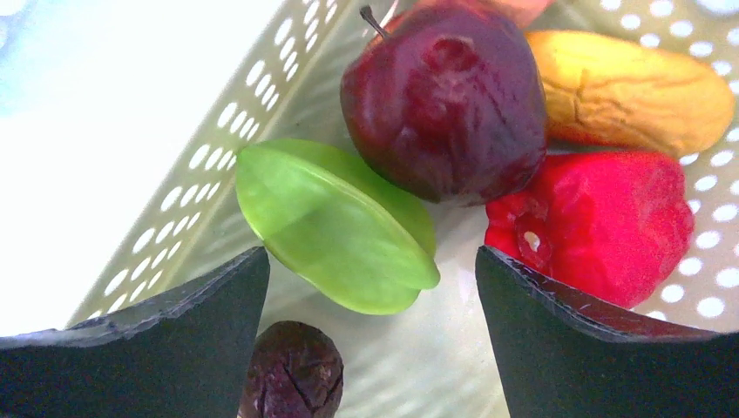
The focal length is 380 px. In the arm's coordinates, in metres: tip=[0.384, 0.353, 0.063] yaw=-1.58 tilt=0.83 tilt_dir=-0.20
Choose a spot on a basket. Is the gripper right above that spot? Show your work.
Basket: pixel (416, 353)
Where the gripper would land: (371, 253)
Error right in the image ≈ 0.036 m
Error up in the image ≈ -0.066 m
Image right, in the arm's axes = (cos(yaw), sin(yaw)) = (cos(-1.58), sin(-1.58)) = (-0.009, -1.000)
Image up, in the arm's axes = (-sin(yaw), cos(yaw)) = (1.000, -0.009)
Move = error right × image right + error up × image up = 0.036 × (-0.009, -1.000) + (-0.066) × (1.000, -0.009) = (-0.066, -0.035) m
New position = tip + move = (0.384, 0.353) + (-0.066, -0.035) = (0.318, 0.318) m
Length of the move = √((-0.066)² + (-0.035)²) = 0.075 m
Lined up (within 0.02 m)? 0.075 ≥ 0.02, so no
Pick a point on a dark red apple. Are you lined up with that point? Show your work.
Dark red apple: pixel (444, 111)
Where the gripper would land: (371, 253)
Error right in the image ≈ 0.020 m
Error up in the image ≈ 0.052 m
Image right, in the arm's axes = (cos(yaw), sin(yaw)) = (cos(-1.58), sin(-1.58)) = (-0.009, -1.000)
Image up, in the arm's axes = (-sin(yaw), cos(yaw)) = (1.000, -0.009)
Move = error right × image right + error up × image up = 0.020 × (-0.009, -1.000) + 0.052 × (1.000, -0.009) = (0.052, -0.020) m
New position = tip + move = (0.384, 0.353) + (0.052, -0.020) = (0.436, 0.333) m
Length of the move = √(0.052² + (-0.020)²) = 0.056 m
Lined up (within 0.02 m)? 0.056 ≥ 0.02, so no
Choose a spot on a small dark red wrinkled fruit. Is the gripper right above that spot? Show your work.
Small dark red wrinkled fruit: pixel (294, 389)
Where the gripper would land: (371, 253)
Error right in the image ≈ -0.030 m
Error up in the image ≈ -0.057 m
Image right, in the arm's axes = (cos(yaw), sin(yaw)) = (cos(-1.58), sin(-1.58)) = (-0.009, -1.000)
Image up, in the arm's axes = (-sin(yaw), cos(yaw)) = (1.000, -0.009)
Move = error right × image right + error up × image up = -0.030 × (-0.009, -1.000) + (-0.057) × (1.000, -0.009) = (-0.057, 0.031) m
New position = tip + move = (0.384, 0.353) + (-0.057, 0.031) = (0.327, 0.384) m
Length of the move = √((-0.057)² + 0.031²) = 0.065 m
Lined up (within 0.02 m)? 0.065 ≥ 0.02, so no
